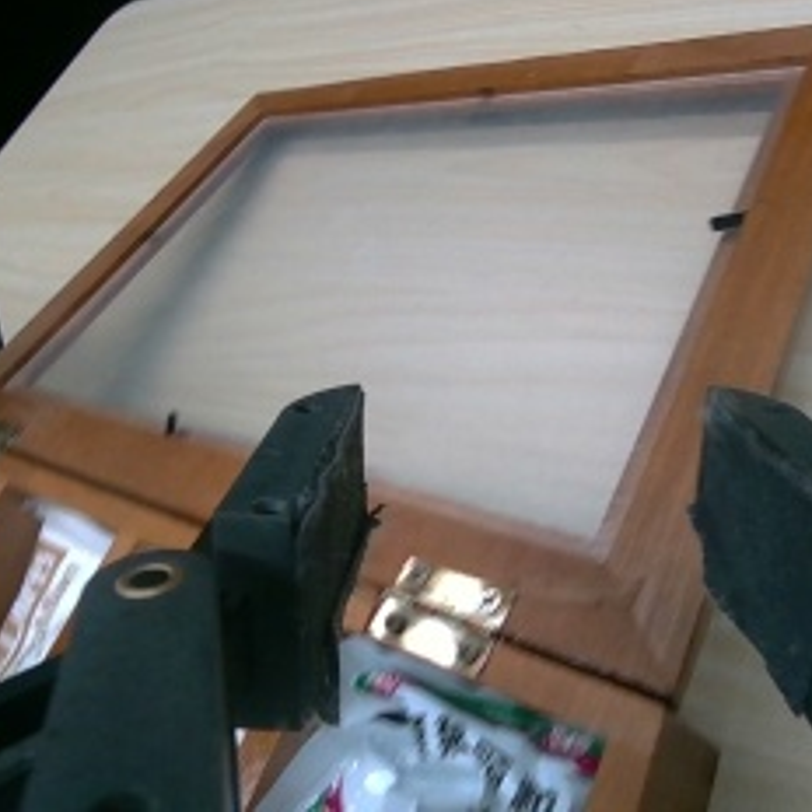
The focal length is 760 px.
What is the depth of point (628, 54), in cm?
24.6
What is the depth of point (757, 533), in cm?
8.2
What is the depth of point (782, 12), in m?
0.250
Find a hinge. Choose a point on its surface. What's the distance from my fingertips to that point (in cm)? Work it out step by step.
Where the fingertips would meet: pixel (527, 435), depth: about 11.2 cm
Hinge: pixel (439, 614), depth: about 13.6 cm
Ahead = object depth - fingertip depth = 13.6 - 11.2 = 2.4 cm
Right of the fingertips: about -1.4 cm
Down from the fingertips: about 3.3 cm
Straight-line distance = sqrt(ahead^2 + right^2 + down^2) = sqrt(2.4^2 + (-1.4)^2 + 3.3^2) = 4.3 cm
